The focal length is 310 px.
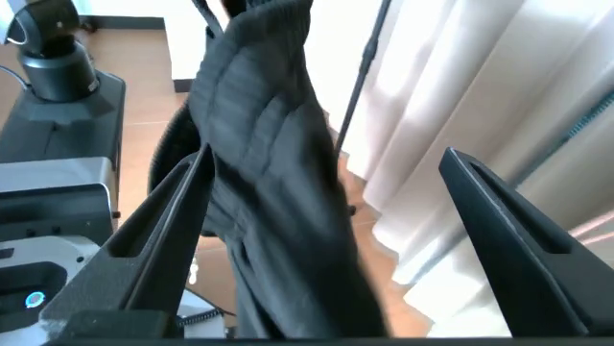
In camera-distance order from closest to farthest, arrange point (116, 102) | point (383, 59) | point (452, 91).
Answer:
point (116, 102), point (452, 91), point (383, 59)

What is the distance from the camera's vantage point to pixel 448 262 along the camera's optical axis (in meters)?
0.992

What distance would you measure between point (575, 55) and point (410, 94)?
582 millimetres

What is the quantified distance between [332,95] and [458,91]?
949mm

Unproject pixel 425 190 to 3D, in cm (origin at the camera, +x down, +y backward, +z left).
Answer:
(6.1, -112.9, -43.6)

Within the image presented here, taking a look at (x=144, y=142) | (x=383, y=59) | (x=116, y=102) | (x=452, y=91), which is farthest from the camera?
(x=144, y=142)

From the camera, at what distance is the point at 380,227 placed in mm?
1396

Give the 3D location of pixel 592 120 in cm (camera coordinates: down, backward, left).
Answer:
(-10.8, -61.7, -57.6)

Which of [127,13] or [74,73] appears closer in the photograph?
[74,73]

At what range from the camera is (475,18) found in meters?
0.840

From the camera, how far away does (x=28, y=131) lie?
426mm

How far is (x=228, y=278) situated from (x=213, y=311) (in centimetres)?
34.3

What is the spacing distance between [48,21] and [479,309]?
1.131 metres

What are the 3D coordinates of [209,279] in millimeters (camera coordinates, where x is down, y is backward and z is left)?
(414, -1221, 378)

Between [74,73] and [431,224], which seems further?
[431,224]

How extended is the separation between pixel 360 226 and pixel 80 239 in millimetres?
1238

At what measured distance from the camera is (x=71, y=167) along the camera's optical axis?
40.0cm

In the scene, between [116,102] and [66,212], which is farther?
[116,102]

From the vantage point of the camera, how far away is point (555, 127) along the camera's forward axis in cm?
68.7

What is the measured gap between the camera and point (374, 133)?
1457mm

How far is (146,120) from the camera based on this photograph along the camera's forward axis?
1.663 metres

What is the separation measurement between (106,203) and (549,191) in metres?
0.868

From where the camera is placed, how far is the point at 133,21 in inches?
85.02
